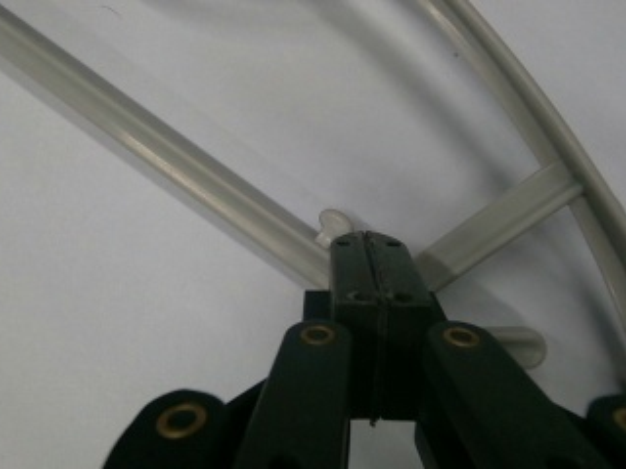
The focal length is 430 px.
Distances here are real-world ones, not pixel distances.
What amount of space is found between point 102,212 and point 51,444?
0.067 metres

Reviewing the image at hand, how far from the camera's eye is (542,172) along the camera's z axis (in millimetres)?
96

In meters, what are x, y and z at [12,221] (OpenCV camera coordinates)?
(-0.095, -0.004, 0.136)

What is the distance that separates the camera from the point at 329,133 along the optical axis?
0.435 feet

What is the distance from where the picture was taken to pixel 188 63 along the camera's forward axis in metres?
0.145

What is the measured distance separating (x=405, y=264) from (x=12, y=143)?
0.138 metres

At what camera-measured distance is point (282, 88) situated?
0.454 feet

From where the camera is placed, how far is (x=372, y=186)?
127 millimetres

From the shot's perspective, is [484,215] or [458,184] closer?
[484,215]

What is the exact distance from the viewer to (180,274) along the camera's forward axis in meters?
0.125

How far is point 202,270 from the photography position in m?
0.125

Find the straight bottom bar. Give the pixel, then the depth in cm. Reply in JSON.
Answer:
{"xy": [173, 167], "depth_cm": 13.3}

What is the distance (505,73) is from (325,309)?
76 millimetres

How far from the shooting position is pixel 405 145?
0.129 m

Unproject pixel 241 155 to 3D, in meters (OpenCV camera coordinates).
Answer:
(-0.022, -0.025, 0.134)

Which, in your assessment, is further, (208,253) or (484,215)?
(208,253)

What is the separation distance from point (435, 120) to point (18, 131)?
138 mm

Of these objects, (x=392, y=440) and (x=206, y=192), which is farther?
(x=206, y=192)
